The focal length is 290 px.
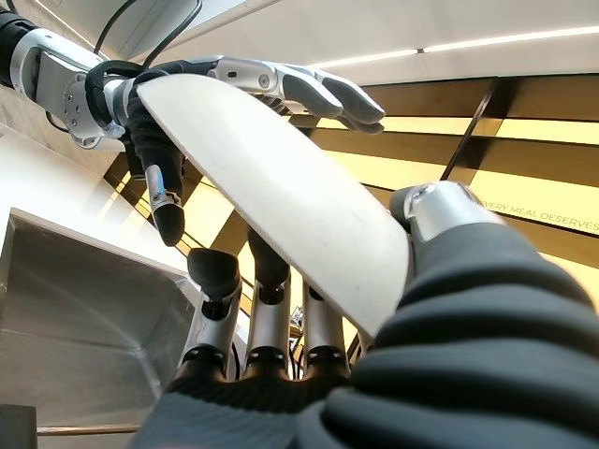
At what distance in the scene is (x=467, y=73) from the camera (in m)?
0.559

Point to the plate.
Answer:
(281,192)

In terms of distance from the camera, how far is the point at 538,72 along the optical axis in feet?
1.600

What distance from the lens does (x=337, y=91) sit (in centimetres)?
16.3
